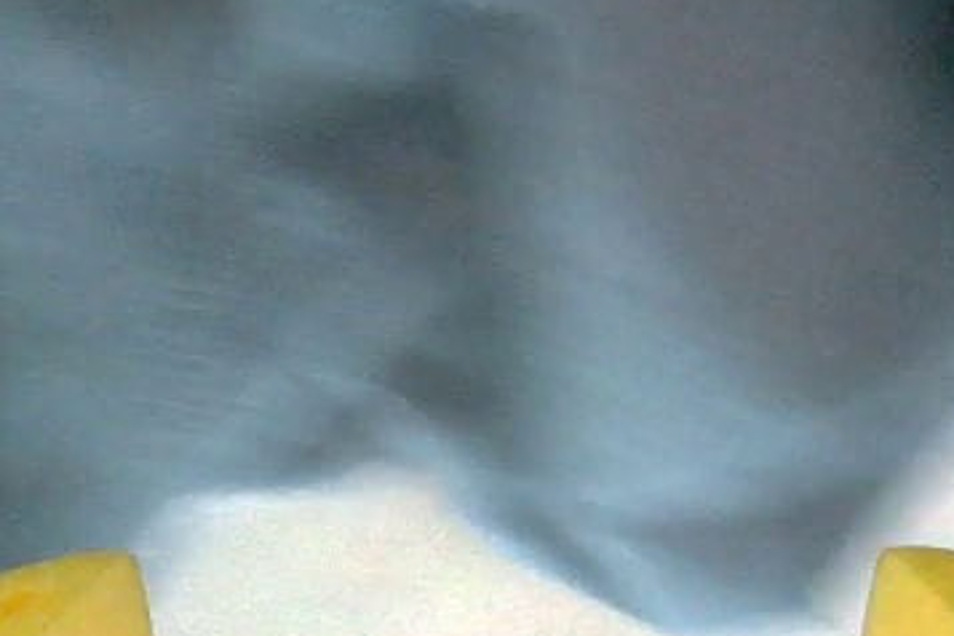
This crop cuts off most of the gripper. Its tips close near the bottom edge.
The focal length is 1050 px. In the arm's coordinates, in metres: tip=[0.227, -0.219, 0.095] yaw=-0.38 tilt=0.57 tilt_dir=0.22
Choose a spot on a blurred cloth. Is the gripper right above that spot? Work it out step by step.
Blurred cloth: pixel (541, 100)
Going straight down, the gripper lands at: (263, 374)
Gap right in the picture ≈ 0.046 m
Gap up in the picture ≈ 0.041 m
Picture right, in the arm's axes = (cos(yaw), sin(yaw)) = (cos(-0.38), sin(-0.38)) = (0.929, -0.371)
Picture up, in the arm's axes = (-sin(yaw), cos(yaw)) = (0.371, 0.929)
Move = gap right × picture right + gap up × picture up = 0.046 × (0.929, -0.371) + 0.041 × (0.371, 0.929) = (0.058, 0.021) m
New position = tip + move = (0.227, -0.219) + (0.058, 0.021) = (0.285, -0.198) m
Distance to move = √(0.058² + 0.021²) = 0.062 m
Lined up (within 0.02 m)? 0.062 ≥ 0.02, so no
